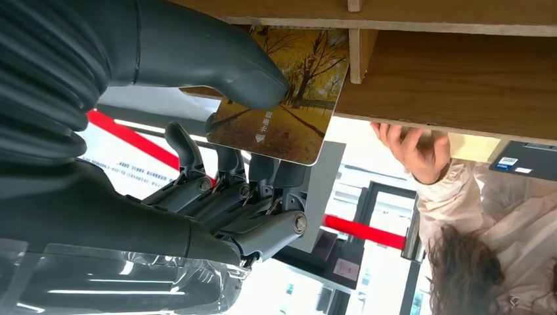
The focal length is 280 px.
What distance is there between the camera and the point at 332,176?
99.5 centimetres

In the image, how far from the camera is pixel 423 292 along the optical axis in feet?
10.462

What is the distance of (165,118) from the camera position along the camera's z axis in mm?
3819

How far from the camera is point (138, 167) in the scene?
142.76 inches

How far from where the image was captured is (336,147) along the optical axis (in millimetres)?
1033

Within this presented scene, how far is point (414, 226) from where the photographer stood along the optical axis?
3.111 feet

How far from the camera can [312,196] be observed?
3.217 feet

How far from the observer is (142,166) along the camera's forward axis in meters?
3.611
